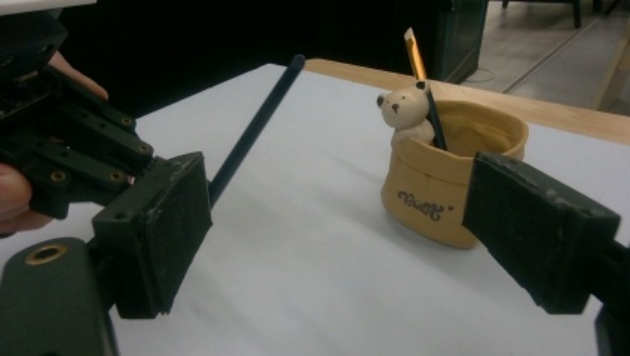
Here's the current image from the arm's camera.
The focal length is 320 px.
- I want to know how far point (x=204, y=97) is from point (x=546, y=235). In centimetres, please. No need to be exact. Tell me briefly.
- Straight-line distance, point (x=204, y=97) to point (x=546, y=235): 50 cm.
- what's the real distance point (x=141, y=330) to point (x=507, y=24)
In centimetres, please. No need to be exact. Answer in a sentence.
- A straight line from point (x=141, y=330) to point (x=507, y=24) would be 357 cm long.
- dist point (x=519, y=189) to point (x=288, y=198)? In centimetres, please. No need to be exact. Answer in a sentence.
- The direct distance between point (x=519, y=189) and point (x=288, y=198) works out to 22 cm.
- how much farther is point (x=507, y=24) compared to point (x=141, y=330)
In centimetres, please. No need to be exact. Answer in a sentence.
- The additional distance from the camera to point (x=507, y=24), beyond point (x=141, y=330), is 267 cm.
